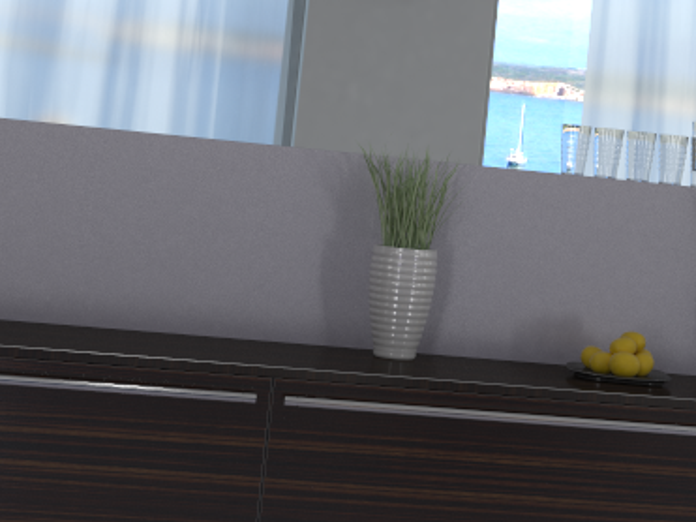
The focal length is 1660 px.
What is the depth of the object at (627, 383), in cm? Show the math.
Edge pixels: (568, 371), (668, 382)
Actual span ≈ 22.4 cm
Span in the image = √((668 − 568)² + (382 − 371)²) = 101 px
Depth = focal length × actual span ÷ span in the image = 1660 × 22.4 ÷ 101 = 368.2 cm
